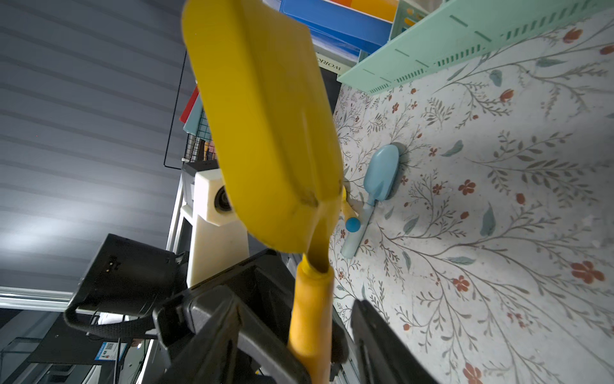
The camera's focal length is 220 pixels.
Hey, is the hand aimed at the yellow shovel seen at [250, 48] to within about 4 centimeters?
no
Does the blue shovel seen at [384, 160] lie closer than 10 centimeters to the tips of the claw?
no
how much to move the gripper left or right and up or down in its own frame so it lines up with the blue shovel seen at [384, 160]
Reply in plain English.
The in-plane displacement from the gripper axis to the blue shovel seen at [384, 160] amounts to 14.5 centimeters right and 3.6 centimeters down.
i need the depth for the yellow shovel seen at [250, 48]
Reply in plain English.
Relative to the camera, the yellow shovel seen at [250, 48] sits at a depth of 7.2 centimeters.
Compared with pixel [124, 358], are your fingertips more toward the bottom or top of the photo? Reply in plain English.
The fingertips are nearer the top of the photo than pixel [124, 358].
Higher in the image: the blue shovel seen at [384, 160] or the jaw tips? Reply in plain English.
In the image, the blue shovel seen at [384, 160] appears higher than the jaw tips.
